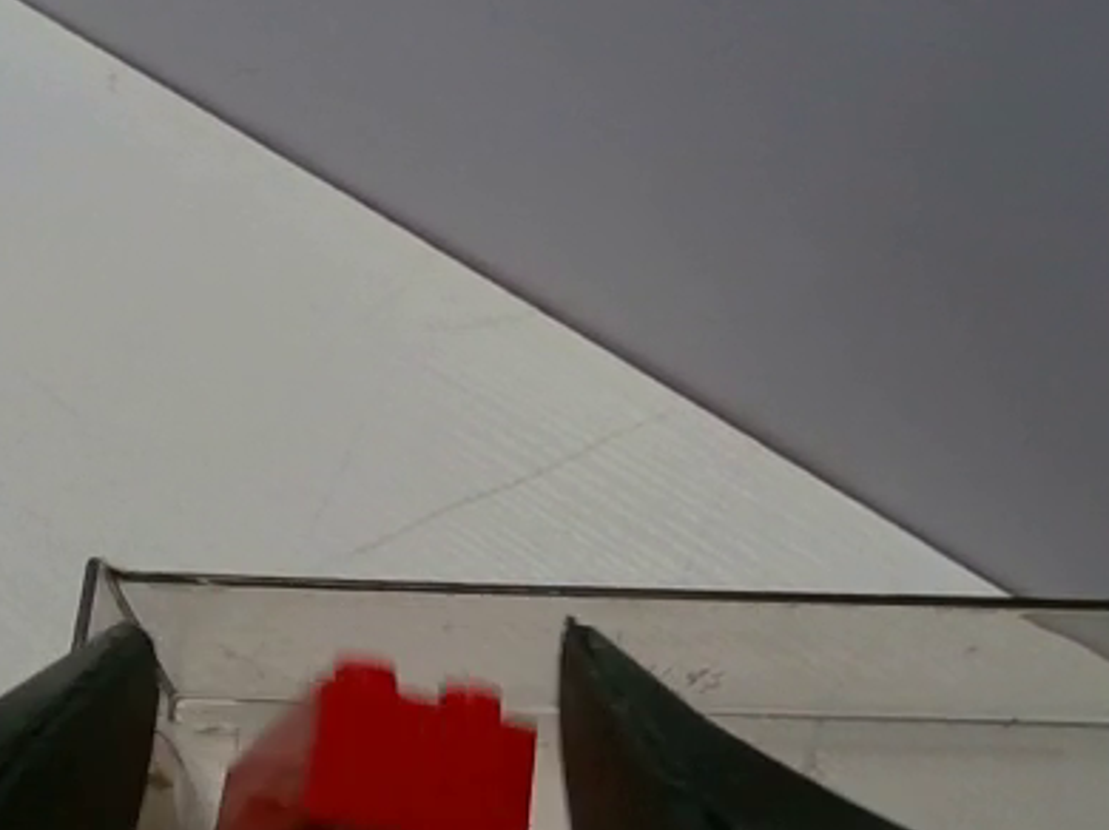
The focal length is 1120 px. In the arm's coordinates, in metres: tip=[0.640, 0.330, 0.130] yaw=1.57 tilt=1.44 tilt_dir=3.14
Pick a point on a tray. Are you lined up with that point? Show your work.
Tray: at (999, 731)
Where the gripper would land, going straight down: (360, 732)
Offset right in the image ≈ 0.140 m
Offset up in the image ≈ 0.027 m
Image right, in the arm's axes = (cos(yaw), sin(yaw)) = (cos(1.57), sin(1.57)) = (0.001, 1.000)
Image up, in the arm's axes = (-sin(yaw), cos(yaw)) = (-1.000, 0.001)
Move = offset right × image right + offset up × image up = 0.140 × (0.001, 1.000) + 0.027 × (-1.000, 0.001) = (-0.027, 0.140) m
New position = tip + move = (0.640, 0.330) + (-0.027, 0.140) = (0.613, 0.470) m
Distance to move = √((-0.027)² + 0.140²) = 0.143 m
Lined up (within 0.02 m)? 0.143 ≥ 0.02, so no
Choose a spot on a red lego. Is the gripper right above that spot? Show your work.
Red lego: at (379, 794)
Where the gripper would land, going straight down: (360, 732)
Offset right in the image ≈ 0.003 m
Offset up in the image ≈ -0.010 m
Image right, in the arm's axes = (cos(yaw), sin(yaw)) = (cos(1.57), sin(1.57)) = (0.001, 1.000)
Image up, in the arm's axes = (-sin(yaw), cos(yaw)) = (-1.000, 0.001)
Move = offset right × image right + offset up × image up = 0.003 × (0.001, 1.000) + (-0.010) × (-1.000, 0.001) = (0.010, 0.003) m
New position = tip + move = (0.640, 0.330) + (0.010, 0.003) = (0.650, 0.333) m
Distance to move = √(0.010² + 0.003²) = 0.010 m
Lined up (within 0.02 m)? 0.010 < 0.02, so yes
